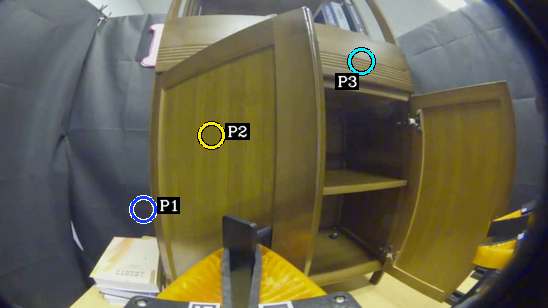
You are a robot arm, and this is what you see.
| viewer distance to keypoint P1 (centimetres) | 65.3 |
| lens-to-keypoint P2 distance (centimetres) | 14.7 |
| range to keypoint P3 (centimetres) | 23.4 |
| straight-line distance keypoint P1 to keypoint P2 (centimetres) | 72.8 |
